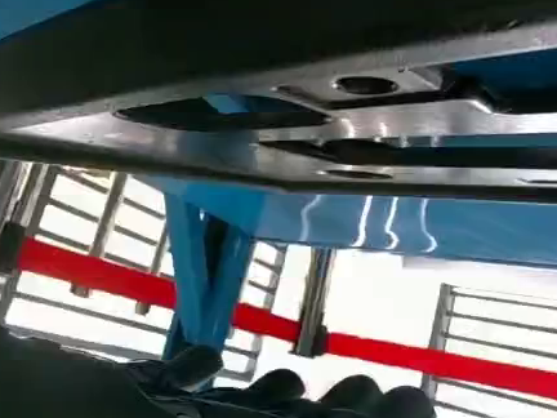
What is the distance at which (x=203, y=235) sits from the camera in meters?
0.48

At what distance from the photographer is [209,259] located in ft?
1.65

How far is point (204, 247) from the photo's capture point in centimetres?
49.0

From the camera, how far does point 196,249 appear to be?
0.48 metres

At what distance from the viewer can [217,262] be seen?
1.657 feet
